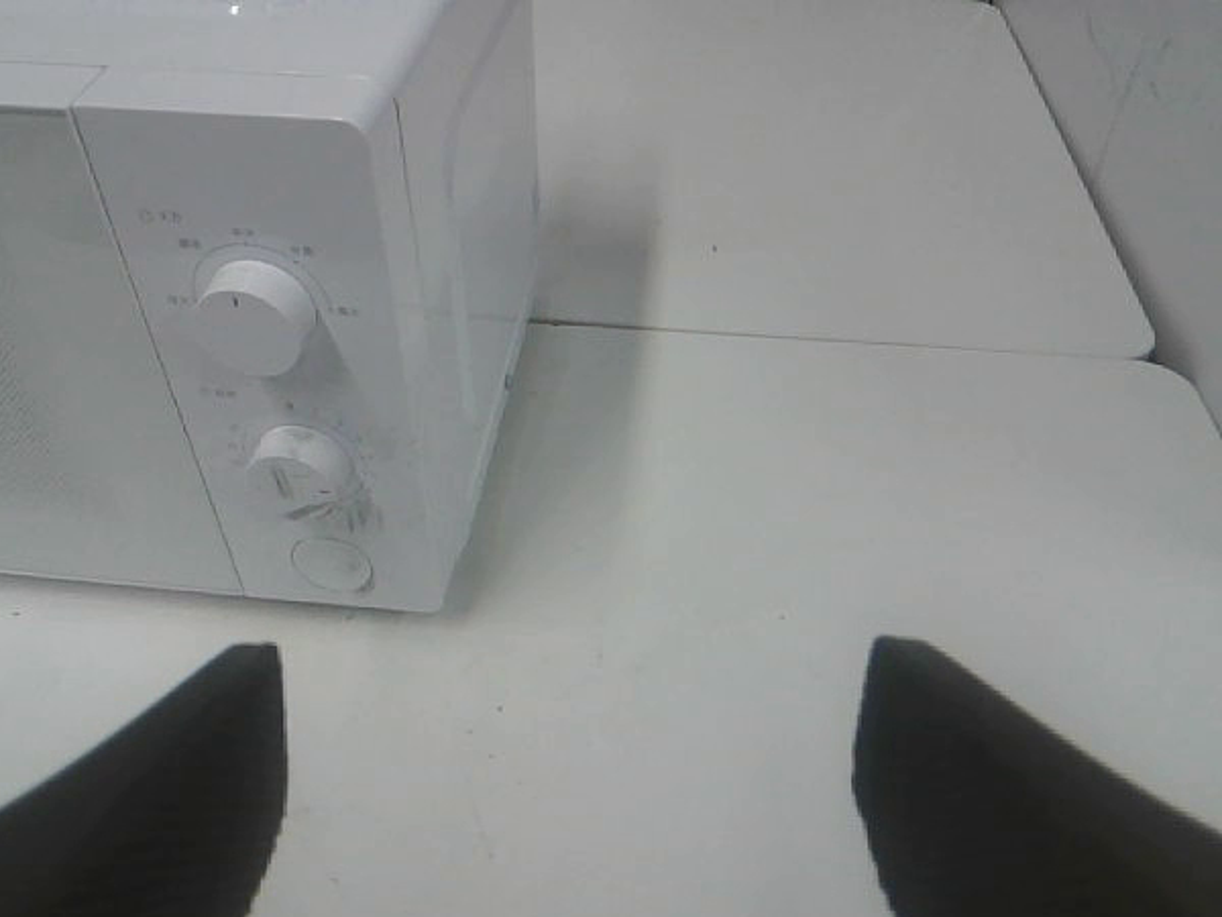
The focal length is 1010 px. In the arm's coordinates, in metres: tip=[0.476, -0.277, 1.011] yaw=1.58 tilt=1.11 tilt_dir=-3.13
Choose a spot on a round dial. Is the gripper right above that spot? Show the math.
Round dial: pixel (255, 314)
Spot straight below the gripper: below the image
Offset right in the image ≈ -0.098 m
Offset up in the image ≈ 0.198 m
Image right, in the arm's axes = (cos(yaw), sin(yaw)) = (cos(1.58), sin(1.58)) = (-0.009, 1.000)
Image up, in the arm's axes = (-sin(yaw), cos(yaw)) = (-1.000, -0.009)
Move = offset right · image right + offset up · image up = -0.098 · (-0.009, 1.000) + 0.198 · (-1.000, -0.009) = (-0.197, -0.100) m
Target = tip + move = (0.476, -0.277) + (-0.197, -0.100) = (0.279, -0.377) m
Distance to move = √((-0.197)² + (-0.100)²) = 0.221 m
Lined up (within 0.02 m)? 0.221 ≥ 0.02, so no
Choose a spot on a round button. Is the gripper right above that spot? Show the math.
Round button: pixel (332, 565)
Spot straight below the gripper: below the image
Offset right in the image ≈ -0.097 m
Offset up in the image ≈ 0.205 m
Image right, in the arm's axes = (cos(yaw), sin(yaw)) = (cos(1.58), sin(1.58)) = (-0.009, 1.000)
Image up, in the arm's axes = (-sin(yaw), cos(yaw)) = (-1.000, -0.009)
Move = offset right · image right + offset up · image up = -0.097 · (-0.009, 1.000) + 0.205 · (-1.000, -0.009) = (-0.204, -0.099) m
Target = tip + move = (0.476, -0.277) + (-0.204, -0.099) = (0.272, -0.376) m
Distance to move = √((-0.204)² + (-0.099)²) = 0.227 m
Lined up (within 0.02 m)? 0.227 ≥ 0.02, so no
